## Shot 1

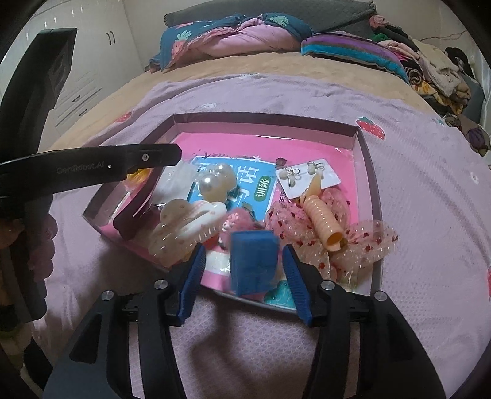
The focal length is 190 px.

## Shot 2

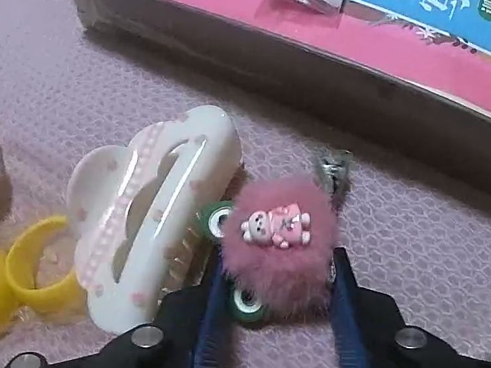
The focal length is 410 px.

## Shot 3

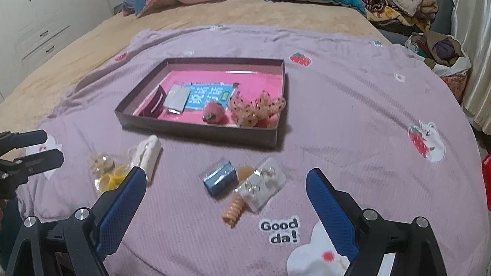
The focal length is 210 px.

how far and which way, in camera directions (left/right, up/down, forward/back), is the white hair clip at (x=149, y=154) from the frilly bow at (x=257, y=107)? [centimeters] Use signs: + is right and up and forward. [-16.5, -7.0, -3.3]
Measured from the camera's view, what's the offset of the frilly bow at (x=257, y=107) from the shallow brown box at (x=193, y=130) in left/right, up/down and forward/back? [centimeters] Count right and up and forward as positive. [+10.0, +3.5, +0.3]
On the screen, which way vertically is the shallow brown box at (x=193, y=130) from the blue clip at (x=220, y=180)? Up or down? up
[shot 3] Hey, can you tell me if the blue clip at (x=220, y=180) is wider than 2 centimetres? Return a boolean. True
